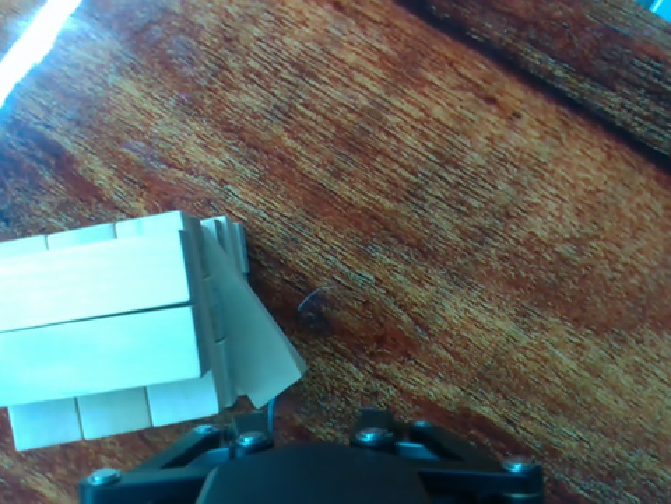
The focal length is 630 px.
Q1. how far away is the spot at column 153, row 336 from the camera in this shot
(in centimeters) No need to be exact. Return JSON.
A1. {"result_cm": 22}

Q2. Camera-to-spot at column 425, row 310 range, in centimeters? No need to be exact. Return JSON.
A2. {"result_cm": 32}

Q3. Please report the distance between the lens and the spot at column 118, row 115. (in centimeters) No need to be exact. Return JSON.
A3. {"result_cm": 32}

